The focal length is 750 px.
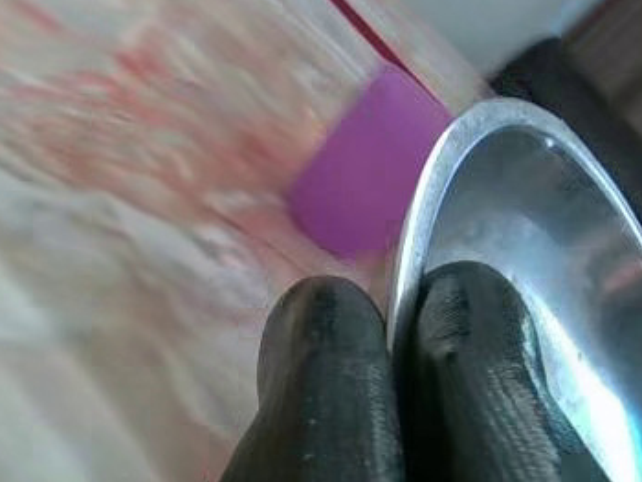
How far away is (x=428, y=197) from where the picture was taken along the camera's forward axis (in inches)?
4.21

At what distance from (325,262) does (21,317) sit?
0.179 m

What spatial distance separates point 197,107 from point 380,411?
0.346 metres

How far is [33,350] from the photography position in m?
0.201

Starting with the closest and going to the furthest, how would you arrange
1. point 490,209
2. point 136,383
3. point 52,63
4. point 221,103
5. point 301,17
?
point 490,209
point 136,383
point 52,63
point 221,103
point 301,17

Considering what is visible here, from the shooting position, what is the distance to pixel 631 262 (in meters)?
0.213

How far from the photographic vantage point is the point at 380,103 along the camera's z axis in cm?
33.6

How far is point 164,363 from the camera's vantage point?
0.233 m

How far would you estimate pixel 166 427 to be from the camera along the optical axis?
21.3cm

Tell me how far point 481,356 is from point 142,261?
20.6 cm

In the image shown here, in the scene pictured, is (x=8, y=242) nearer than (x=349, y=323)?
No

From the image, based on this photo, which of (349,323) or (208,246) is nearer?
(349,323)

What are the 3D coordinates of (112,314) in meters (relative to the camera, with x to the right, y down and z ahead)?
(-0.066, 0.024, 0.234)

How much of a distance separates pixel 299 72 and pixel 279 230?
265 mm

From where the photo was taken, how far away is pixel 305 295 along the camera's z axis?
0.294 feet

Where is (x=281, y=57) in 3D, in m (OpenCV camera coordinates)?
(-0.030, -0.142, 0.585)

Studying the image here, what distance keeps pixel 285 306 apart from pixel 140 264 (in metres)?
0.180

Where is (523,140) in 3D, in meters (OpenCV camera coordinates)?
(0.044, -0.022, 0.161)

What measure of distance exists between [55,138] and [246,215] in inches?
3.79

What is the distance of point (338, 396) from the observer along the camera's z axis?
6.8 cm

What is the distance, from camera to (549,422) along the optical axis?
0.065 meters

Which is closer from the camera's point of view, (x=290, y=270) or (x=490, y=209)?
(x=490, y=209)

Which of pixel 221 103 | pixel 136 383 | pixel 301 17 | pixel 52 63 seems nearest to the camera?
pixel 136 383
